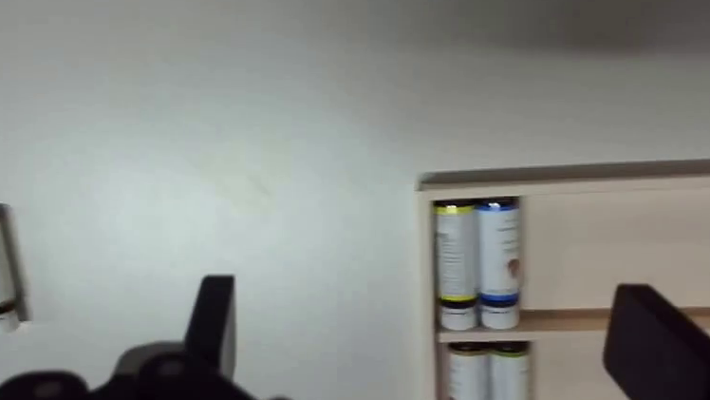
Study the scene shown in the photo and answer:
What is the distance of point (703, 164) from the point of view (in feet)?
1.371

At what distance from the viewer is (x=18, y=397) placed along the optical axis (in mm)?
99

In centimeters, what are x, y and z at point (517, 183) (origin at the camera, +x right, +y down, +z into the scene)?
(9.2, -0.9, 41.0)

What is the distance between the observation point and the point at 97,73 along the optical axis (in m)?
0.419

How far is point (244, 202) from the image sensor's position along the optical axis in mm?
430

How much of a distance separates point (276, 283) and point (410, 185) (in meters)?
0.104

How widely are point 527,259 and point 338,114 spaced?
0.467ft

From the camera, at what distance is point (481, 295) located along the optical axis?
410 millimetres

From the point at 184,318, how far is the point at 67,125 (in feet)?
0.470

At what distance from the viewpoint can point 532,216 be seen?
0.421 meters

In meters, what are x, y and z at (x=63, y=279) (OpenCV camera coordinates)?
(-0.193, 0.053, 0.443)

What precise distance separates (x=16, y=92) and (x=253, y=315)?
0.205 metres

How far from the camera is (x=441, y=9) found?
407 mm

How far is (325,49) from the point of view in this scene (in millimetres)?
413

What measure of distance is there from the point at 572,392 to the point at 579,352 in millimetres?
26

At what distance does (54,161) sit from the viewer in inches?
16.90

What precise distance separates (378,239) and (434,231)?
0.039 m

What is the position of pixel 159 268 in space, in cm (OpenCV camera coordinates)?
(-12.6, 4.4, 43.9)
